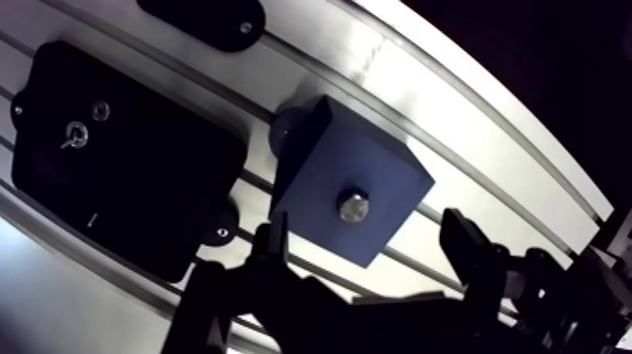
the blue block at (350, 193) distance to camera (millimeters): 206
Euclidean distance the blue block at (350, 193) to the surface at (152, 280) (millimeters): 237
relative depth the surface at (22, 228) wrt the surface at (521, 47) (millimeters): 57
the surface at (152, 280) camera distance (millimeters): 333
camera depth of the surface at (447, 21) (millimeters): 232
